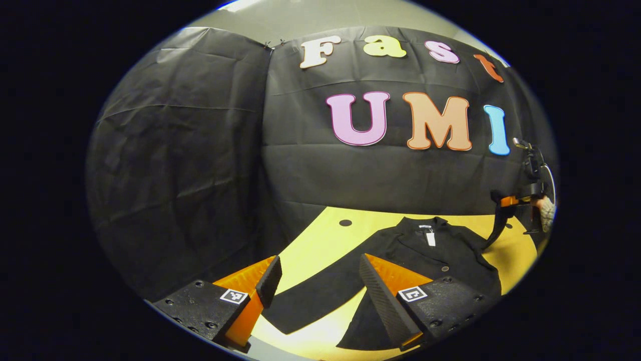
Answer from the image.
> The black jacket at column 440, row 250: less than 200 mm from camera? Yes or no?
No
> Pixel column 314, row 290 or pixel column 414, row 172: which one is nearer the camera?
Pixel column 314, row 290
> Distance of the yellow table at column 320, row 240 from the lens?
490 mm
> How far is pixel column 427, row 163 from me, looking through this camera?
610 mm
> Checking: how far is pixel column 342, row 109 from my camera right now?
726 mm
